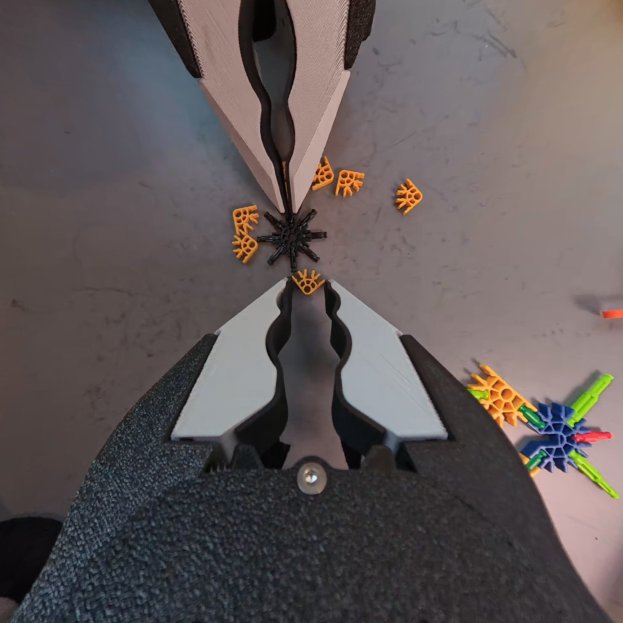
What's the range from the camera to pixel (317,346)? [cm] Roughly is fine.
16 centimeters from the camera.
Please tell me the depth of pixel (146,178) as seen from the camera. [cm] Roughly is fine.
Looks like 16 centimeters.
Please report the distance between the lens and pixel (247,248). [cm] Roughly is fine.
Approximately 15 centimeters.
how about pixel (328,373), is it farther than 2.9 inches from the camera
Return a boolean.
true
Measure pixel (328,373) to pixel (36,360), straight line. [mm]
~176 millimeters
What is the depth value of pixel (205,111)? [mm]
156 millimeters from the camera.
